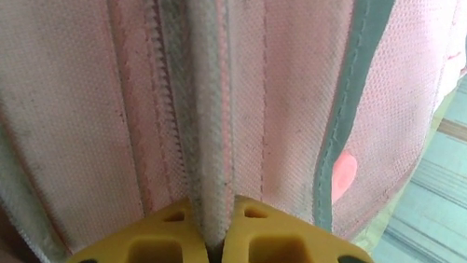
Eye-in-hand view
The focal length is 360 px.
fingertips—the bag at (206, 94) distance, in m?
0.043
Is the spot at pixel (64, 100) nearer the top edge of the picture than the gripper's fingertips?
yes
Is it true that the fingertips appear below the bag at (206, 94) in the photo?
yes
